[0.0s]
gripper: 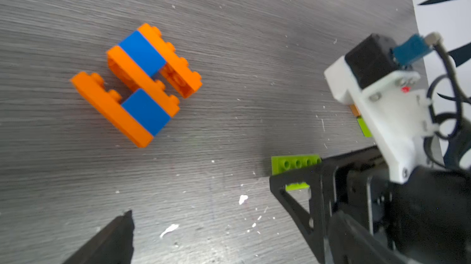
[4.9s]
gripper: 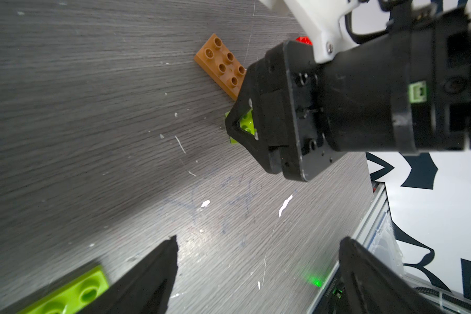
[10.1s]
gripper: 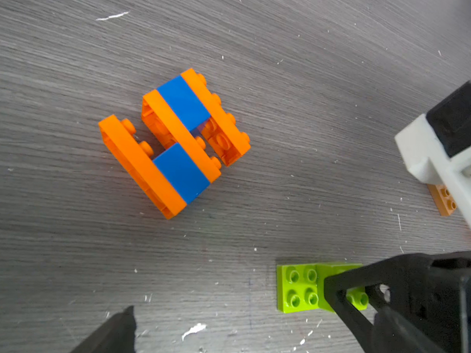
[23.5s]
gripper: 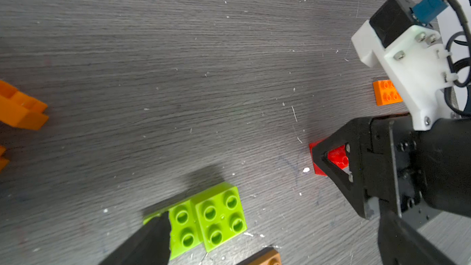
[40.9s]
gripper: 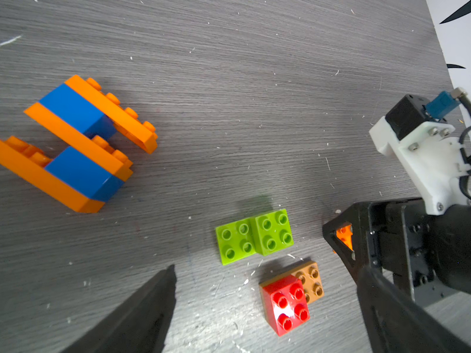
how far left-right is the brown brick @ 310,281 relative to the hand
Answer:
right: 49 mm
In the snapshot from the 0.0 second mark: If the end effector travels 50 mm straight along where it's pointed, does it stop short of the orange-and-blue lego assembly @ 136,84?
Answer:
yes
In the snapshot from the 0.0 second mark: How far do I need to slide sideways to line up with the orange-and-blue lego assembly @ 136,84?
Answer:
left: 70 mm
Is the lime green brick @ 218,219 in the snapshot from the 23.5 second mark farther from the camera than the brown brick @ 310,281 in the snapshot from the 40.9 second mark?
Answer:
no
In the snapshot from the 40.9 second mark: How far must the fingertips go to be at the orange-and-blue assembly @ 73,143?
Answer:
149 mm
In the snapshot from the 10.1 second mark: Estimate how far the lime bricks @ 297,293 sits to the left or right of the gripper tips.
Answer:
right: 37 mm
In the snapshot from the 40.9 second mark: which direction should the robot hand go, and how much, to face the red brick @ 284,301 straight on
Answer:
right: 19 mm / down: 83 mm
